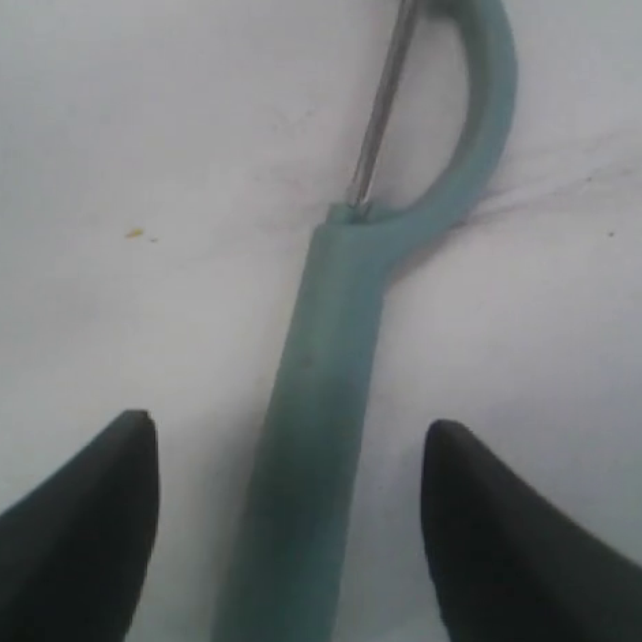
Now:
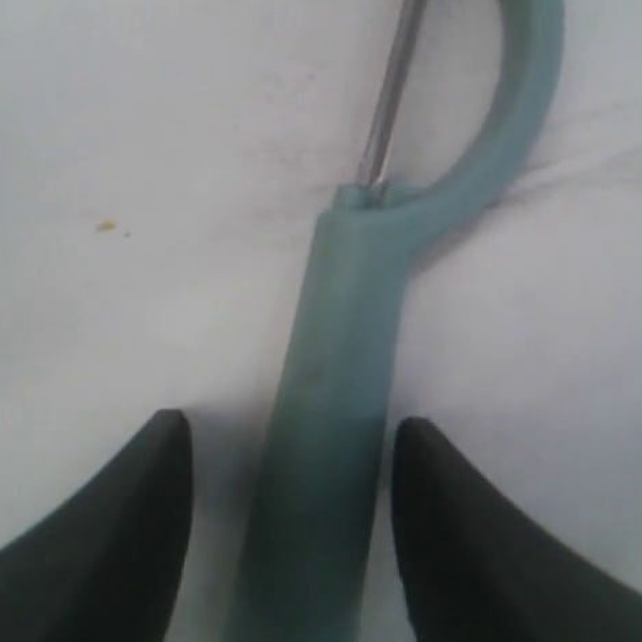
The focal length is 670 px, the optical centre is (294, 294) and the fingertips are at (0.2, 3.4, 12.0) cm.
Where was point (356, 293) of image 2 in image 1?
[342, 293]
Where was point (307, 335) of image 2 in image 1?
[300, 329]
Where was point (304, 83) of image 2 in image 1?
[304, 118]
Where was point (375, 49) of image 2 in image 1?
[364, 91]
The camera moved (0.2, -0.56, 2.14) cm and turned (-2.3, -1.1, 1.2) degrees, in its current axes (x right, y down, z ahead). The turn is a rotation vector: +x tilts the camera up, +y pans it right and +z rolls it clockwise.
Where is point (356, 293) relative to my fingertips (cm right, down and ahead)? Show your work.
In image 1: (342, 293)
Lens distortion: small
Without the rotation = (342, 293) rotated by (2.3, 1.1, -1.2) degrees = (355, 265)
Disparity in y = 265 - 293 = -28 px
Pixels from centre = 265 - 294 = -29 px
Depth = (focal length · move down - pixels from centre · move ahead) / disparity = (670 · (-0.56) - (-29) · 2.14) / (-28) = (-375.2 - (-62.06)) / (-28) = -313.14 / (-28) = 11.2 cm
Right of the camera = (x - centre x) · depth / focal length = (356 - 294) · 11.2 / 670 = 1.0 cm
Down from the camera = (y - centre y) · depth / focal length = (293 - 294) · 11.2 / 670 = 0.0 cm
From the fingertips = (right, down, depth) - fingertips = (1.0, 0.0, 11.2) - (0.2, 3.4, 12.0) = (0.8, -3.4, -0.8) cm
Would closing now pinch that exact spot? no
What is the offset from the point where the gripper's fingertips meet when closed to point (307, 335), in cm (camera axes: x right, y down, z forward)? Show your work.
In image 1: (300, 329)
Lens distortion: small
Without the rotation = (300, 329) rotated by (2.3, 1.1, -1.2) degrees = (313, 302)
Disparity in y = 302 - 335 = -33 px
Pixels from centre = 302 - 294 = 8 px
Depth = (focal length · move down - pixels from centre · move ahead) / disparity = (670 · (-0.56) - 8 · 2.14) / (-33) = (-375.2 - 17.12) / (-33) = -392.32 / (-33) = 11.9 cm
Right of the camera = (x - centre x) · depth / focal length = (307 - 294) · 11.9 / 670 = 0.2 cm
Down from the camera = (y - centre y) · depth / focal length = (335 - 294) · 11.9 / 670 = 0.7 cm
From the fingertips = (right, down, depth) - fingertips = (0.2, 0.7, 11.9) - (0.2, 3.4, 12.0) = (0.0, -2.7, -0.1) cm
Would closing now pinch that exact spot? no
